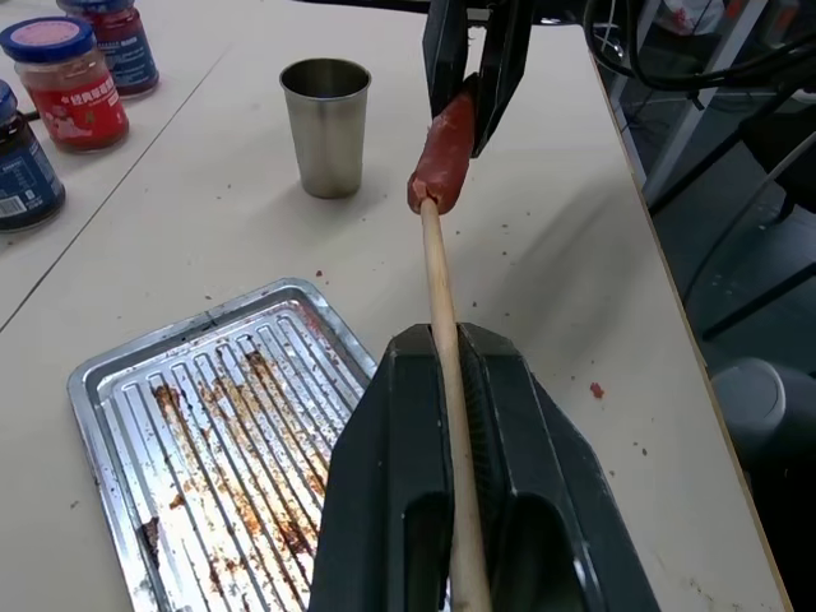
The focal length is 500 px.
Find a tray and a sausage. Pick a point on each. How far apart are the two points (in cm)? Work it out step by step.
Tray: pixel (213, 417), depth ≈ 24.6 cm
Sausage: pixel (437, 179), depth ≈ 13.7 cm
Gap across the image ≈ 13.7 cm
Depth gap = 24.6 − 13.7 = 10.9 cm
Total distance = √(gap across the image² + depth gap²) = √(13.7² + 10.9²) = 17.5 cm
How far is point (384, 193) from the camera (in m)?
0.394
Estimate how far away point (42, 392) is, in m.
0.249
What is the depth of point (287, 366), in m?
0.269
